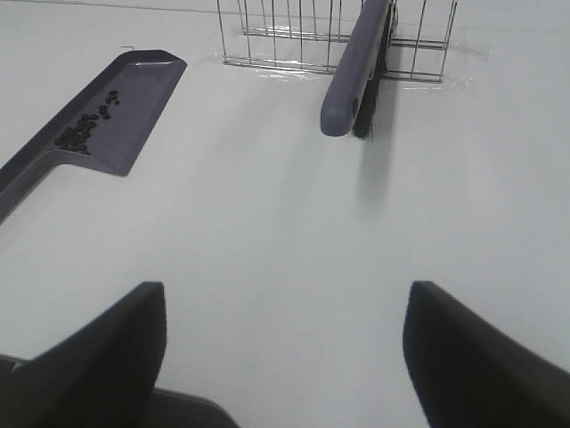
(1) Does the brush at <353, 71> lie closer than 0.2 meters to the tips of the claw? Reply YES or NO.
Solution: NO
